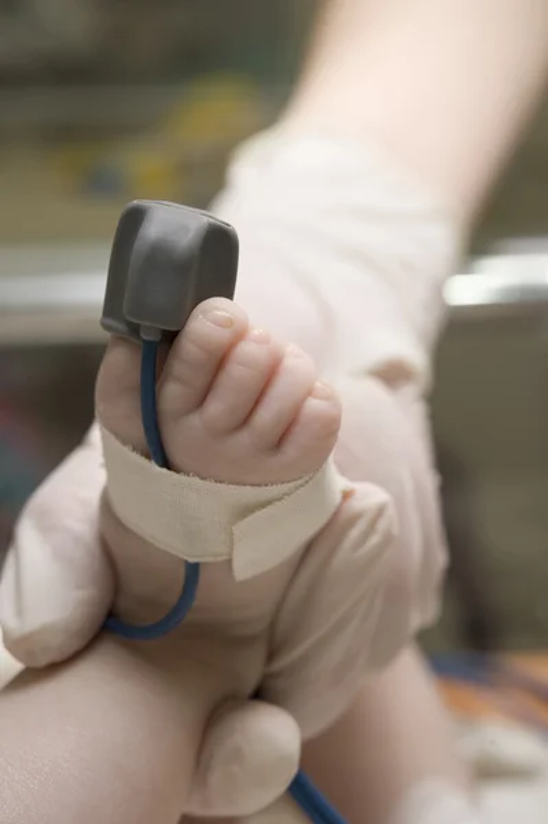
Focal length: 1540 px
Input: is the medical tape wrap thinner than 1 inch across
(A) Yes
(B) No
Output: A
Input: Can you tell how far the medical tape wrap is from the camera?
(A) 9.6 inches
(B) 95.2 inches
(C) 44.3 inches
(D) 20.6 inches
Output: A
